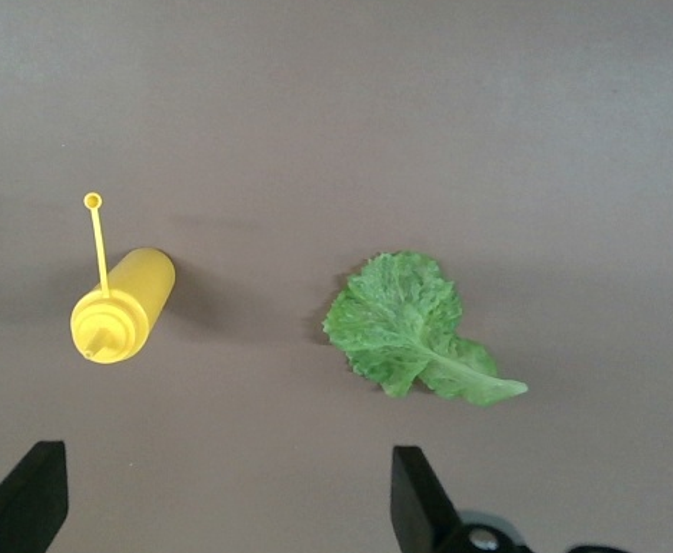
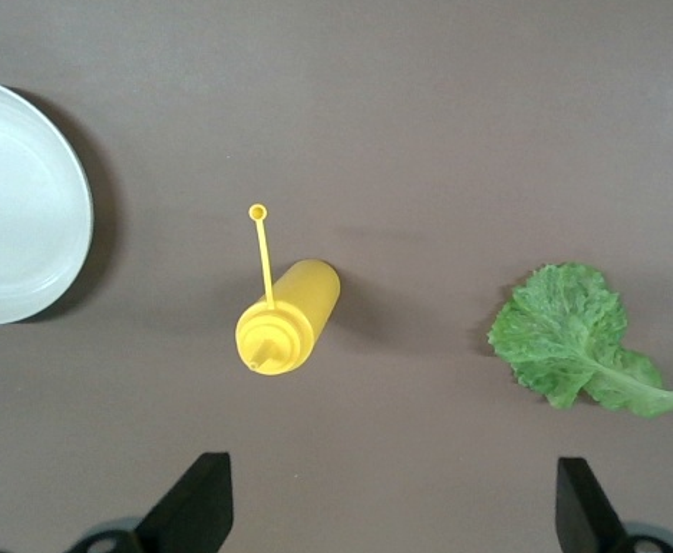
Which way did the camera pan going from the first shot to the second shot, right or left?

left

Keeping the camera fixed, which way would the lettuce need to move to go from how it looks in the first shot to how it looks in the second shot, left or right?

right

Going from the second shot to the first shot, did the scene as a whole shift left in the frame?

yes

